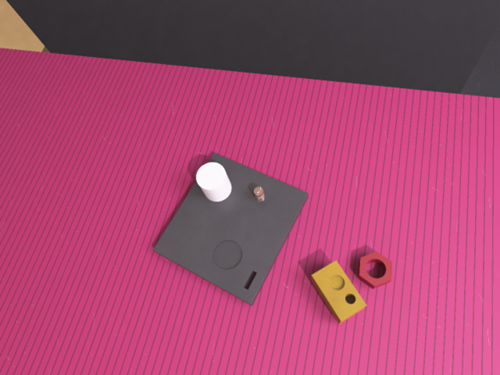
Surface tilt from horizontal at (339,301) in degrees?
0 degrees
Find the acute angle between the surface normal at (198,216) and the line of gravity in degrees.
0 degrees
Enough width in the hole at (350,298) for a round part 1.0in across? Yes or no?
no
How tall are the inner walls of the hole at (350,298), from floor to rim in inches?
0.8in
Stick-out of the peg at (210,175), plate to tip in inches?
1.7in
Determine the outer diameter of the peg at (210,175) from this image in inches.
1.6in
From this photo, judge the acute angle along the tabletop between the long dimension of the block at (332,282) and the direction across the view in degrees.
61 degrees
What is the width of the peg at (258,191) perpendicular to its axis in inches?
0.5in
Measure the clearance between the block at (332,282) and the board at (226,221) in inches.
2.1in
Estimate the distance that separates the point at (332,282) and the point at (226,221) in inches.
6.4in
